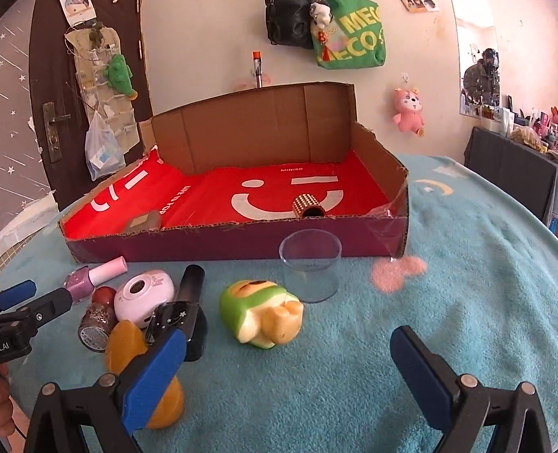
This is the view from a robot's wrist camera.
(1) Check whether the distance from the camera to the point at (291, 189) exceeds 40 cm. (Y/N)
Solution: N
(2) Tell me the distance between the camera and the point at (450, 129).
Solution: 105.7 cm
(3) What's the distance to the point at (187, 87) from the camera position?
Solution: 119.5 cm
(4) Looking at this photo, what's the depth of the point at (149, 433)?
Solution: 8.2 cm
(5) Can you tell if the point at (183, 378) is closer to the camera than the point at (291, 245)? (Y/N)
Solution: Y
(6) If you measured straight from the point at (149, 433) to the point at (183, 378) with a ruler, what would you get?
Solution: 4.1 cm
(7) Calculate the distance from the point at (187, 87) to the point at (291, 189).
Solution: 127.0 cm
